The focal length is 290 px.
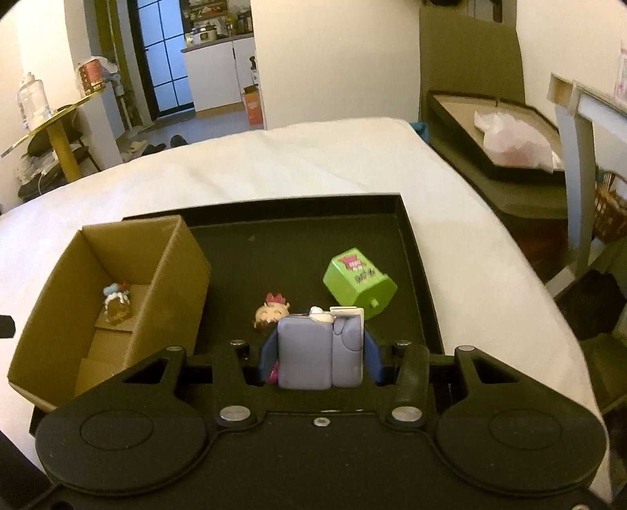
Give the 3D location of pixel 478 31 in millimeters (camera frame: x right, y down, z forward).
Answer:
(454, -660, 563)

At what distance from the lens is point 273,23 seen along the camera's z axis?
1.086 meters

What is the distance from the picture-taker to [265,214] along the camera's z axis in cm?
36.7

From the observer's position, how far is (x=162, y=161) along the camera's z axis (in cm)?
60.1

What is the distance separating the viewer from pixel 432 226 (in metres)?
0.355

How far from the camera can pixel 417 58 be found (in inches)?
49.86

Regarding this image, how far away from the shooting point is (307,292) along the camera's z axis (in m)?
0.292

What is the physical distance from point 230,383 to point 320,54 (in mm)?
1587

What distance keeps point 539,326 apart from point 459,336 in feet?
0.314

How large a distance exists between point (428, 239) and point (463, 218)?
0.073 metres

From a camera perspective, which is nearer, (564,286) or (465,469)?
(465,469)

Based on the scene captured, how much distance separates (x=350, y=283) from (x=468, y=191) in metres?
0.290

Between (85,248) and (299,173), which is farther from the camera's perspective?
(299,173)

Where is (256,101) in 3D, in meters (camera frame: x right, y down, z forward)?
(-0.483, -1.151, 1.884)

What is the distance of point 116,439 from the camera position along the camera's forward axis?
0.039 meters

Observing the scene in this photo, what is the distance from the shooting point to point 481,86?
0.644 metres

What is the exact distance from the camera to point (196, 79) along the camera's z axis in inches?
83.18

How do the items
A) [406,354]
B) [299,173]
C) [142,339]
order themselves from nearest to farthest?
[406,354]
[142,339]
[299,173]

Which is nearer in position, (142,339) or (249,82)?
(142,339)

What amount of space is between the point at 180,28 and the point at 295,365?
132.20 inches

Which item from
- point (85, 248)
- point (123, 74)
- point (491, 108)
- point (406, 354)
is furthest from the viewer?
point (123, 74)

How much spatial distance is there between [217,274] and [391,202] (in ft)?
0.739

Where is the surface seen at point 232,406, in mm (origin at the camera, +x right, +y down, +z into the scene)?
(-20, 33, 57)
